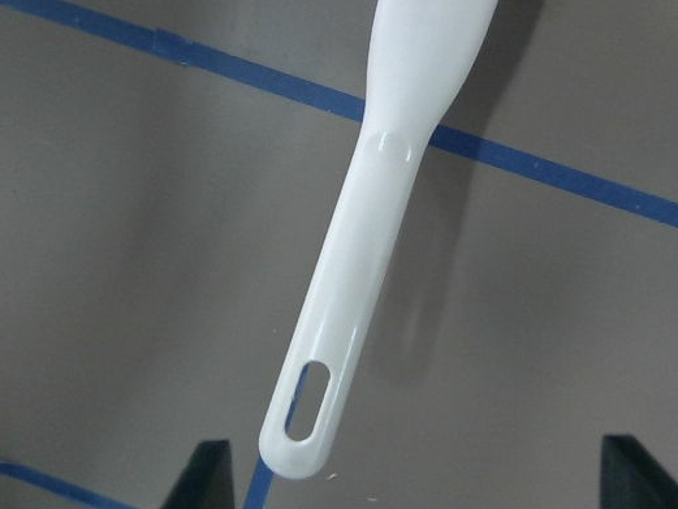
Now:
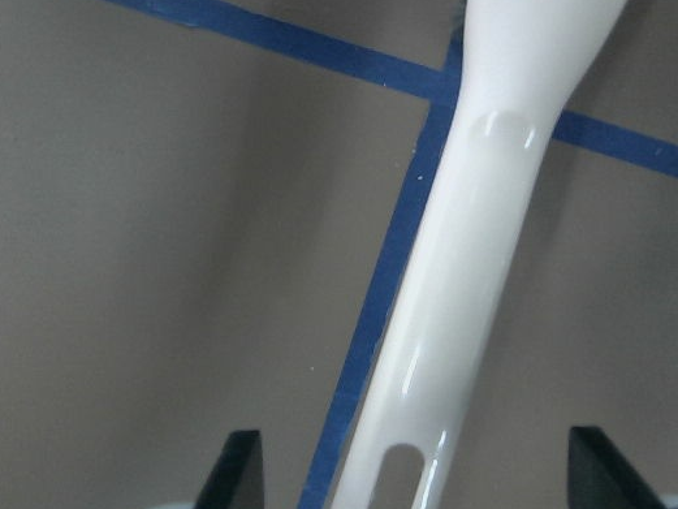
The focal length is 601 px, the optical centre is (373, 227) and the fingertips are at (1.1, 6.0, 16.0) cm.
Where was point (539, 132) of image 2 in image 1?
[416, 148]
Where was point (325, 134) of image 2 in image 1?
[284, 148]
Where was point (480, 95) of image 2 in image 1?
[375, 118]
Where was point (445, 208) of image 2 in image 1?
[350, 203]
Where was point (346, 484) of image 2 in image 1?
[277, 390]
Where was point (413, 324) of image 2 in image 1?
[323, 285]
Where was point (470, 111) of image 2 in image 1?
[368, 131]
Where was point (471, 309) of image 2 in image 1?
[365, 277]
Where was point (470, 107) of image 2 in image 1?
[368, 128]
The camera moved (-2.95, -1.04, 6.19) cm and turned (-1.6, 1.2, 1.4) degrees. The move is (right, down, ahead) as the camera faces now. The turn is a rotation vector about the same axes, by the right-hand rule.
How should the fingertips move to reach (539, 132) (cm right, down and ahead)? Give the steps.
Same point in image 1: (416, 148)
Lens distortion: small
Without the rotation = (416, 148) rotated by (1.6, -1.2, -1.4) degrees = (401, 130)
Parallax in x = 401 - 539 = -138 px
Pixels from centre = 401 - 373 = 28 px
Depth = (focal length × move right - pixels from centre × move ahead) / parallax = (601 × (-2.95) - 28 × 6.19) / (-138) = (-1772.95 - 173.32) / (-138) = -1946.27 / (-138) = 14.1 cm
Right of the camera = (x - centre x) × depth / focal length = (539 - 373) × 14.1 / 601 = 3.9 cm
Down from the camera = (y - centre y) × depth / focal length = (132 - 227) × 14.1 / 601 = -2.2 cm
Offset = (right, down, depth) - fingertips = (3.9, -2.2, 14.1) - (1.1, 6.0, 16.0) = (2.8, -8.2, -1.9) cm
Between the fingers? no
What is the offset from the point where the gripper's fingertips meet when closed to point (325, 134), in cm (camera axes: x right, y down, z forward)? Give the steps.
Same point in image 1: (284, 148)
Lens distortion: small
Without the rotation = (284, 148) rotated by (1.6, -1.2, -1.4) degrees = (269, 133)
Parallax in x = 269 - 325 = -56 px
Pixels from centre = 269 - 373 = -104 px
Depth = (focal length × move right - pixels from centre × move ahead) / parallax = (601 × (-2.95) - (-104) × 6.19) / (-56) = (-1772.95 - (-643.76)) / (-56) = -1129.19 / (-56) = 20.2 cm
Right of the camera = (x - centre x) × depth / focal length = (325 - 373) × 20.2 / 601 = -1.6 cm
Down from the camera = (y - centre y) × depth / focal length = (134 - 227) × 20.2 / 601 = -3.1 cm
Offset = (right, down, depth) - fingertips = (-1.6, -3.1, 20.2) - (1.1, 6.0, 16.0) = (-2.7, -9.1, 4.2) cm
Between the fingers? no
